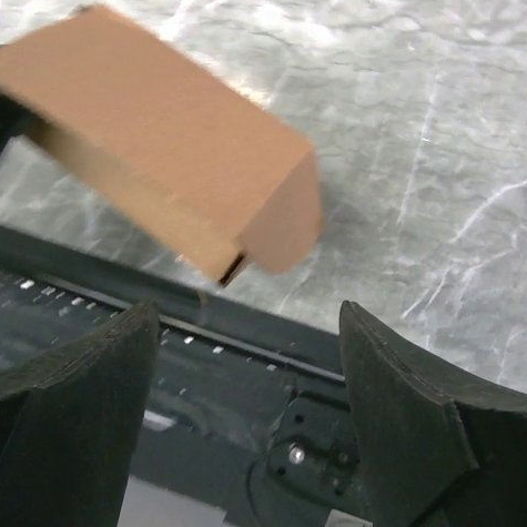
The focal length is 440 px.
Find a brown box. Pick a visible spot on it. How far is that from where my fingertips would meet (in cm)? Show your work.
Where the fingertips would meet: pixel (247, 312), depth ~ 14.9 cm
Brown box: pixel (200, 165), depth ~ 14.1 cm
Forward = object depth - fingertip depth = 14.1 - 14.9 = -0.8 cm
Right of the fingertips ~ -1.5 cm
Down from the fingertips ~ -4.8 cm
Straight-line distance = sqrt(forward**2 + right**2 + down**2) = sqrt((-0.8)**2 + (-1.5)**2 + (-4.8)**2) = 5.1 cm
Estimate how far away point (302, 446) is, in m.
0.282
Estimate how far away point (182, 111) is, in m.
0.152
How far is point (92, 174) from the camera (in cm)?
17.6
